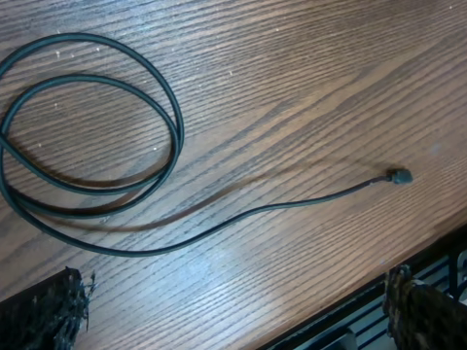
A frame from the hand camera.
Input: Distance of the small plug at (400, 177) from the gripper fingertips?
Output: about 23.4 cm
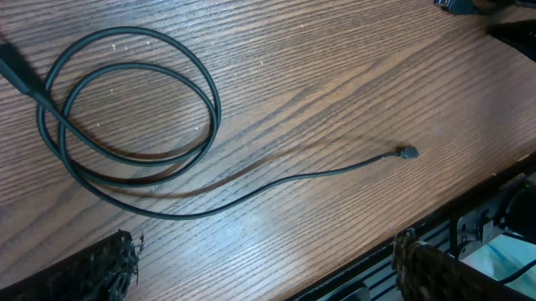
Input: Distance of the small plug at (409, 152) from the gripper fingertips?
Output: about 23.7 cm
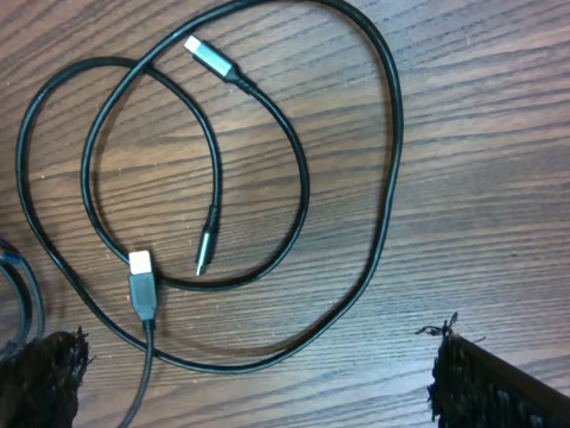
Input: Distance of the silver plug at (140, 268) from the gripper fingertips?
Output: about 16.5 cm
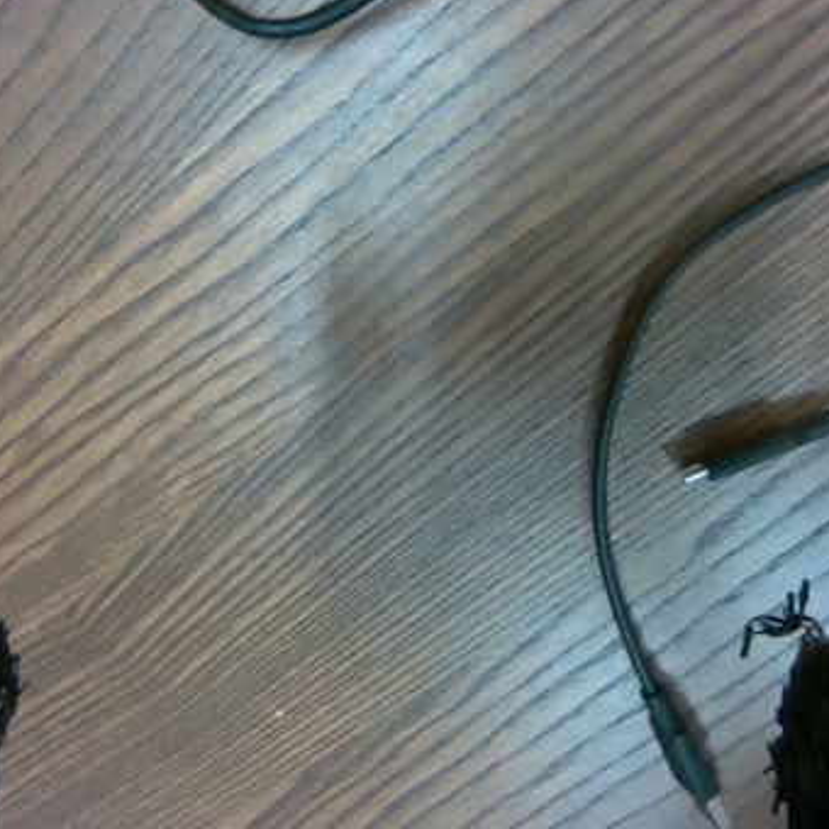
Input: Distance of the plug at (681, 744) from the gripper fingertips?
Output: about 16.8 cm
